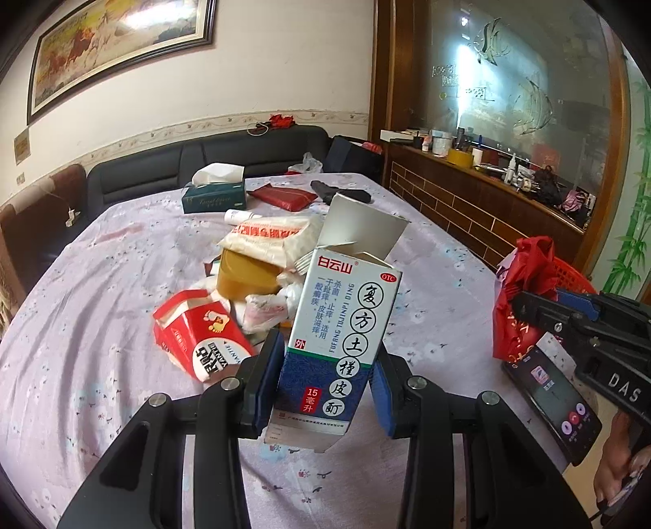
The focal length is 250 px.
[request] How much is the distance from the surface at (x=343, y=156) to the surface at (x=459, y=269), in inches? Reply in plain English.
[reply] Straight-line distance, the surface at (x=343, y=156) to the surface at (x=459, y=269): 46.1 in.
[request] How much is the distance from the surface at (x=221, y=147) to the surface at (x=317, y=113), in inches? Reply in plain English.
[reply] Straight-line distance, the surface at (x=221, y=147) to the surface at (x=317, y=113): 29.1 in.
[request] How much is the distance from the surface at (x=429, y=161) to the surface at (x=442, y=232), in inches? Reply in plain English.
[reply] Straight-line distance, the surface at (x=429, y=161) to the surface at (x=442, y=232): 25.4 in.
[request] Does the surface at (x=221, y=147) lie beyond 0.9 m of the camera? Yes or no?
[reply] yes
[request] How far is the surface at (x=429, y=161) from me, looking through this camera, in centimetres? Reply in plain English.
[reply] From the viewpoint of this photo, the surface at (x=429, y=161) is 92.2 cm away.
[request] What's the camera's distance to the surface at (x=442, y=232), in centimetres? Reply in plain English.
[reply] From where the picture was taken, the surface at (x=442, y=232) is about 45.4 cm away.
